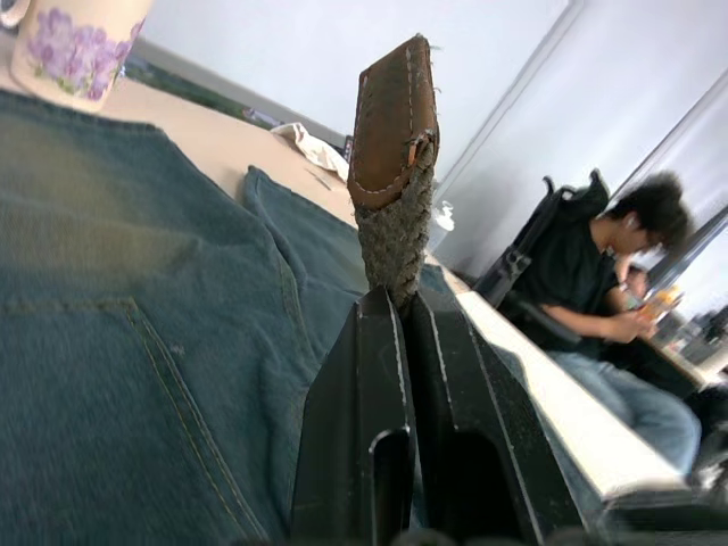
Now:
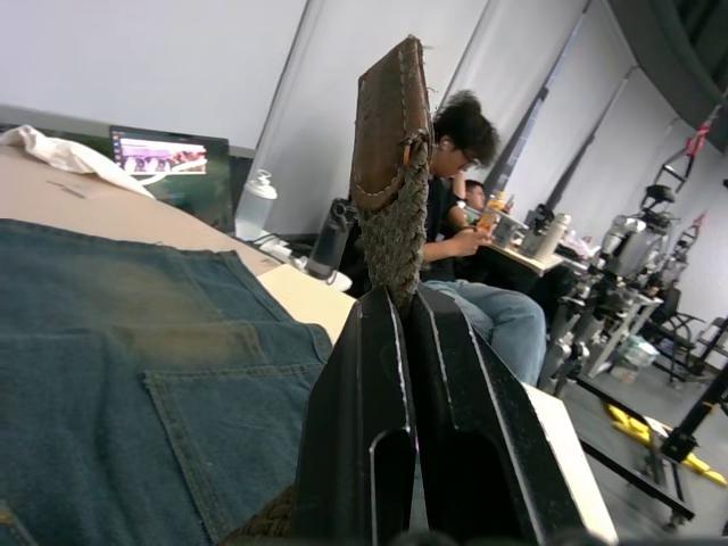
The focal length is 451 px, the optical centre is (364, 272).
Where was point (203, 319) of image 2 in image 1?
hidden
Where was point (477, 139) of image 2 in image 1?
[669, 225]
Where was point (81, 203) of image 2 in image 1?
[328, 192]
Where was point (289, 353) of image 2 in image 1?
hidden
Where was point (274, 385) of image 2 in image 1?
hidden
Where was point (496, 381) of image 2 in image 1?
on the gripper
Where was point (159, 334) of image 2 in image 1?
hidden
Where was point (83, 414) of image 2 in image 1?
hidden
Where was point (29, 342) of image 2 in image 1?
[323, 289]
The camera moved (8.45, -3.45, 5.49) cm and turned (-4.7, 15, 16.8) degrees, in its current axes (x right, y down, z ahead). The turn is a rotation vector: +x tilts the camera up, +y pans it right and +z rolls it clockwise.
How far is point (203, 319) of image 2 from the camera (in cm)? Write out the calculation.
Match in image 1: hidden, so can't triangulate
Depth: about 38.4 cm
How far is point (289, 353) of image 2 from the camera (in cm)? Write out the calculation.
Match in image 1: hidden, so can't triangulate
Depth: about 38.7 cm
